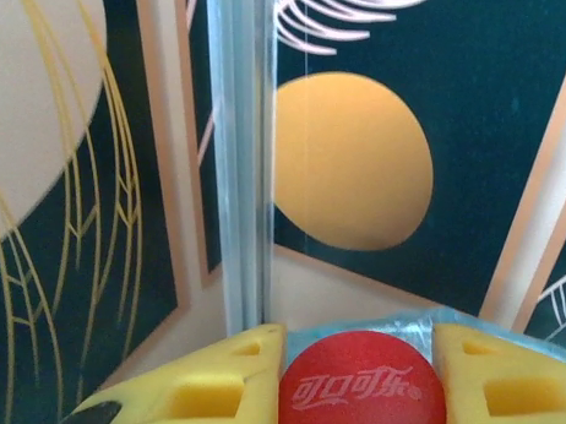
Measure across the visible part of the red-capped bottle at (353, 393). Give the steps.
Real size ≈ 2.3 cm
Endpoints: (281, 393), (442, 393)
Apparent size = 442 - 281 = 161 px
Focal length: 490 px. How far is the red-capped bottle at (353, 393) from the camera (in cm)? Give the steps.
Distance = focal length × real size / apparent size = 490 × 2.3 / 161 = 7.0 cm
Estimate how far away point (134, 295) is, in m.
0.376
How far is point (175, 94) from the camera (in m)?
0.353
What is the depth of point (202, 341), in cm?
49.8
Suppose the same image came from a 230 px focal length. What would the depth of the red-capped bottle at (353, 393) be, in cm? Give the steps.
Distance = focal length × real size / apparent size = 230 × 2.3 / 161 = 3.3 cm
